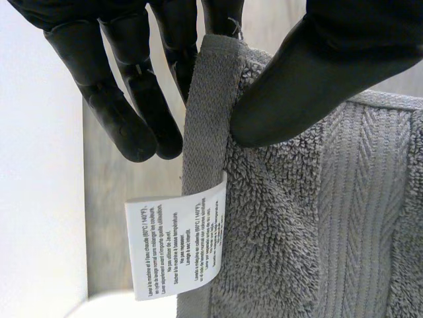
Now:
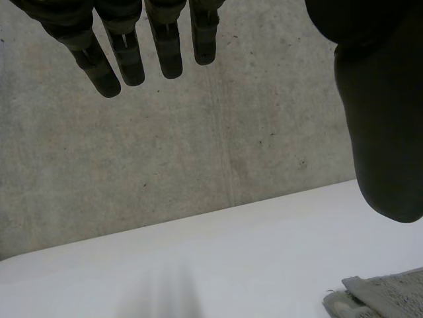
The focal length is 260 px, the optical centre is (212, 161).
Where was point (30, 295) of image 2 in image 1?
out of view
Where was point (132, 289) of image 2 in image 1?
out of view
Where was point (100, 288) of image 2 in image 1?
out of view
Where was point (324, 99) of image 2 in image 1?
out of view
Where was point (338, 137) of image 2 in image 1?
out of view
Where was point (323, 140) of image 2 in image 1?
out of view
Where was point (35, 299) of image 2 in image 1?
out of view
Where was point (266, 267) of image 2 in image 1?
out of view
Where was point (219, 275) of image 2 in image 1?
out of view
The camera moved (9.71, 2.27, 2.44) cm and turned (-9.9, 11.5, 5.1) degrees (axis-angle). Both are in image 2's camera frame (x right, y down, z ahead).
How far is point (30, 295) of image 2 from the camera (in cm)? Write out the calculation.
Match in image 1: out of view, so can't triangulate
Depth by eye: about 39.0 cm
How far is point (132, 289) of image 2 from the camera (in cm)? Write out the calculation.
Match in image 1: out of view, so can't triangulate
Depth by eye: about 35.4 cm
